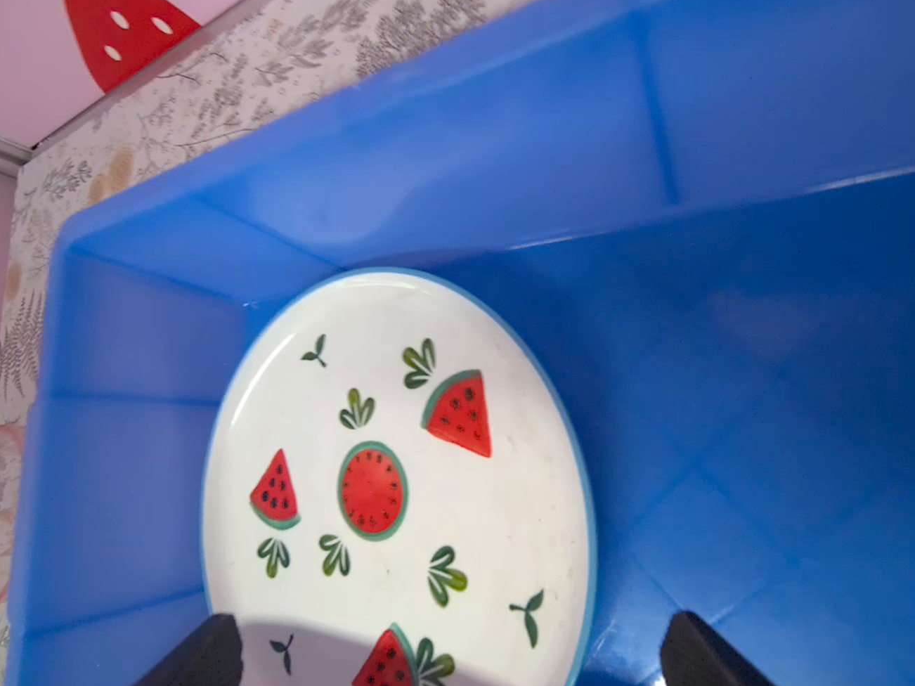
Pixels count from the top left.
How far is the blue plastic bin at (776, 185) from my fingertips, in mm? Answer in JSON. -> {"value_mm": 154}
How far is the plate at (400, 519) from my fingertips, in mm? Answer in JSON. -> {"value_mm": 104}
